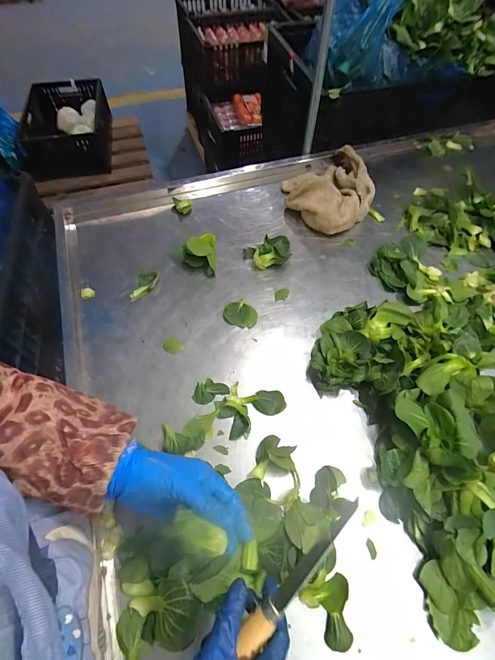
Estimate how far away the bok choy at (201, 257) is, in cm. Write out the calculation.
Edges: (209, 233), (209, 276)
Real size ≈ 7.9 cm
Apparent size = 276 - 233 = 43 px
Focal length ≈ 340 px
Depth = focal length * real size / apparent size = 340 * 7.9 / 43 = 62.5 cm
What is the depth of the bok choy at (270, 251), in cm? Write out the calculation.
Edges: (242, 253), (291, 253)
Real size ≈ 9.1 cm
Apparent size = 291 - 242 = 49 px
Depth = focal length * real size / apparent size = 340 * 9.1 / 49 = 63.1 cm
